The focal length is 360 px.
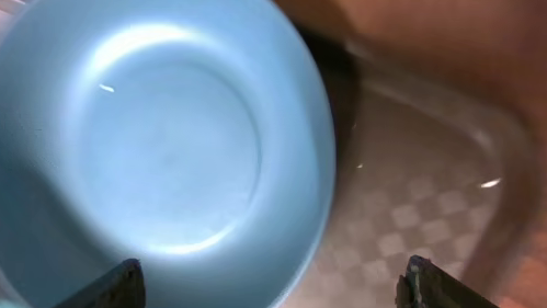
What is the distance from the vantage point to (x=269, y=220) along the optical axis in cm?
20.0

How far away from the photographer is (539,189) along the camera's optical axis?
18.6 cm

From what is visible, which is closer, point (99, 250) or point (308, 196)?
point (308, 196)

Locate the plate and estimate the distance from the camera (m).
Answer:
(145, 160), 0.221 m

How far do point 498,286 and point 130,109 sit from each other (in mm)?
235

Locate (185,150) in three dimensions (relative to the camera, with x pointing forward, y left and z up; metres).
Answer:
(0.217, 0.054, 0.002)

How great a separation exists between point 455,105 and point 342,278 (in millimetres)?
114

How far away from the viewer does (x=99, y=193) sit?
0.225 m

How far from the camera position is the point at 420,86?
0.196m

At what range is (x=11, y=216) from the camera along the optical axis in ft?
0.656

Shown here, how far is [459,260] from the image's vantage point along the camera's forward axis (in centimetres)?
19.2

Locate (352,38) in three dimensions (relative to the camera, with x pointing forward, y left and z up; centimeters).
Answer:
(20.2, -4.5, 6.5)

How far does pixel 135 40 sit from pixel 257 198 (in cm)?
12.0

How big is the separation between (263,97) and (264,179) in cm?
4.7

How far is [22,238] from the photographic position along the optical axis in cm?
19.9

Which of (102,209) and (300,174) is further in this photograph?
(102,209)

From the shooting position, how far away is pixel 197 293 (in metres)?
0.201

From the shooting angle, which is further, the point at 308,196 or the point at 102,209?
the point at 102,209
